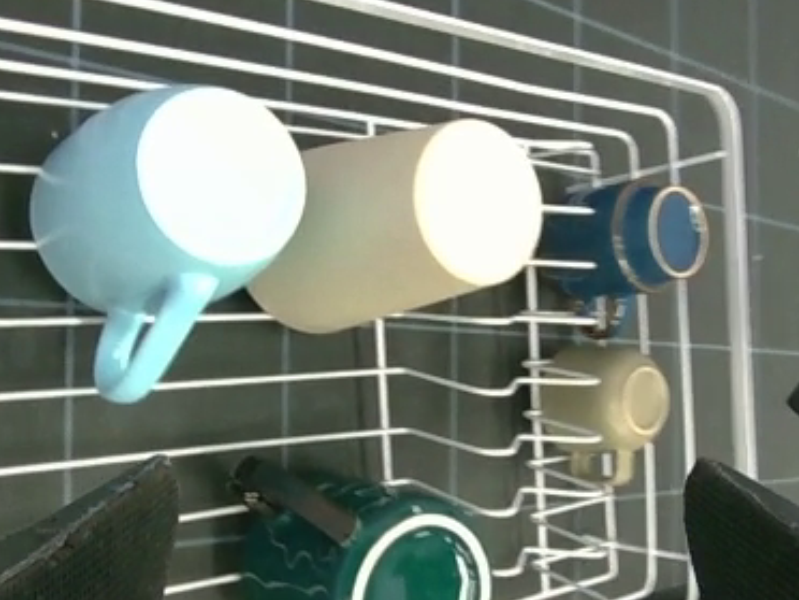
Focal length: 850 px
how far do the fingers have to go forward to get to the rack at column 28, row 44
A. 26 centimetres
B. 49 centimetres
A. 26 centimetres

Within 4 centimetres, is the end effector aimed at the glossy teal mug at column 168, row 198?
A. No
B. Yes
A. No

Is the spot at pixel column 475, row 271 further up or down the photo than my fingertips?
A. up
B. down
A. up

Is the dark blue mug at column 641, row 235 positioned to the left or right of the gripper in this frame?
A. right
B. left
A. right

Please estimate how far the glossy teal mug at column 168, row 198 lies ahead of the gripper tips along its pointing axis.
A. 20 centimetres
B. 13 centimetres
B. 13 centimetres

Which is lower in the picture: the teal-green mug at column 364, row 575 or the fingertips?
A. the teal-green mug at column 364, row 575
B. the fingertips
A. the teal-green mug at column 364, row 575

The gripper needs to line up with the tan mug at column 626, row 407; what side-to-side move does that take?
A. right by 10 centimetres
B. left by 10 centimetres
A. right by 10 centimetres

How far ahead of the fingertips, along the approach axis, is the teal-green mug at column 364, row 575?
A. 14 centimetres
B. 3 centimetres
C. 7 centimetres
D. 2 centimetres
C. 7 centimetres

